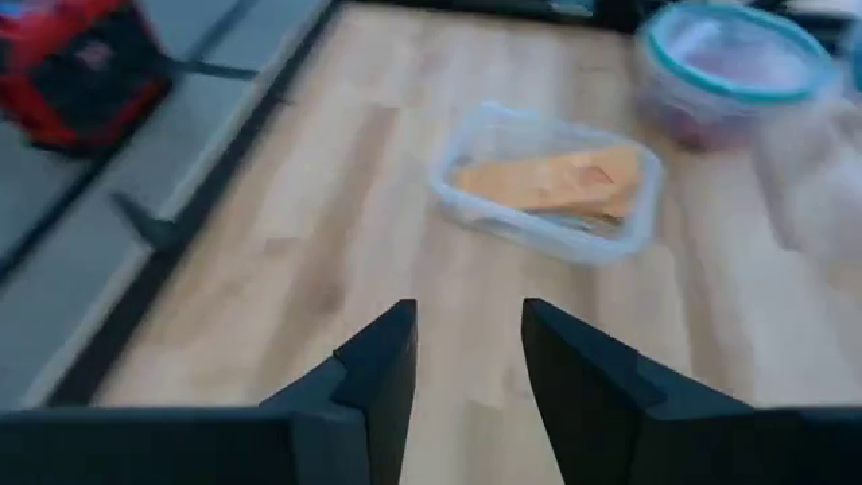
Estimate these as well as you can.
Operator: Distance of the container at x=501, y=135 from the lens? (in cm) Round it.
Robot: 45 centimeters
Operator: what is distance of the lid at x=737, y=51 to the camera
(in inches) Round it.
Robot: 17 inches
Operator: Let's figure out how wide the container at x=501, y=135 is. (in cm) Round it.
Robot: 20 centimeters
